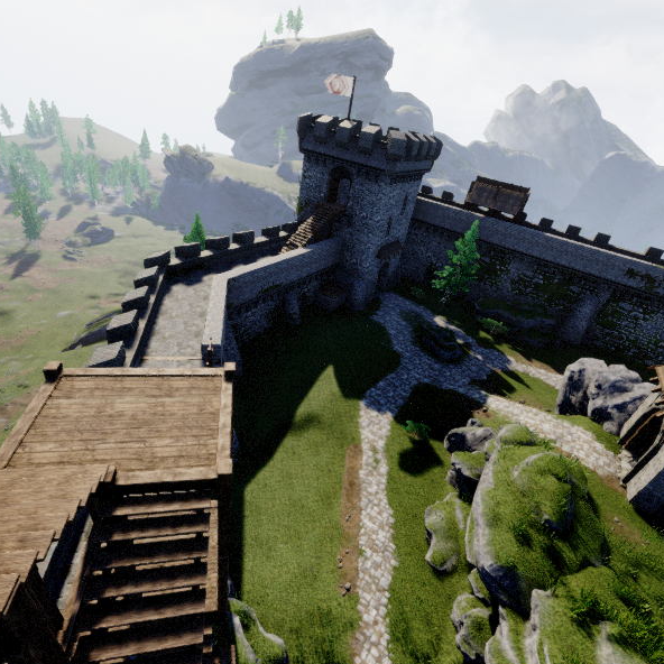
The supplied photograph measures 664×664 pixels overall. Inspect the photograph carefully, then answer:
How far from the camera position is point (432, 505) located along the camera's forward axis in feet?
66.3

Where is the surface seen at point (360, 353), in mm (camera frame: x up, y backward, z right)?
(-1940, -32262, 2556)

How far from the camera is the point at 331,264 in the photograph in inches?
1493

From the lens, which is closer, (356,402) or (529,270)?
(356,402)

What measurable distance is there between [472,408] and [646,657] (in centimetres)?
1541

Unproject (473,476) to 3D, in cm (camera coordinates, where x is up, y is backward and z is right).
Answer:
(-798, -2004, 786)

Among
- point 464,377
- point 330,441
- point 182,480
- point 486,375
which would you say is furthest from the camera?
point 486,375

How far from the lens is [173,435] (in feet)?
24.1

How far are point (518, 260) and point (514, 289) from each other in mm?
3611

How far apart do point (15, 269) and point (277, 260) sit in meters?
78.8

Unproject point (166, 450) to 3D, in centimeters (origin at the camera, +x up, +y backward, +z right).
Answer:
(-233, -704, -326)

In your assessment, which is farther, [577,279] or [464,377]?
[577,279]

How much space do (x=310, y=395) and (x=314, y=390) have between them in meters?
0.57

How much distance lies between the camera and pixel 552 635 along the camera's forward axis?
12214 millimetres

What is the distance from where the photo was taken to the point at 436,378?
30.5m

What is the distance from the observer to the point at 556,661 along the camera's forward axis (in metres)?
11.6

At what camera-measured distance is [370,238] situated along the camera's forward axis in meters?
36.6

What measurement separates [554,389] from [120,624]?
36074 millimetres

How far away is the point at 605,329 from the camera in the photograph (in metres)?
40.7

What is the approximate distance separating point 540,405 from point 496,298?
762 inches

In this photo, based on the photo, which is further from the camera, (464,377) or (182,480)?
(464,377)

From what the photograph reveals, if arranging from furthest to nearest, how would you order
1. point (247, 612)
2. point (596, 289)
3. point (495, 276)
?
point (495, 276) > point (596, 289) > point (247, 612)

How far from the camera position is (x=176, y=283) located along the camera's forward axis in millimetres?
25999
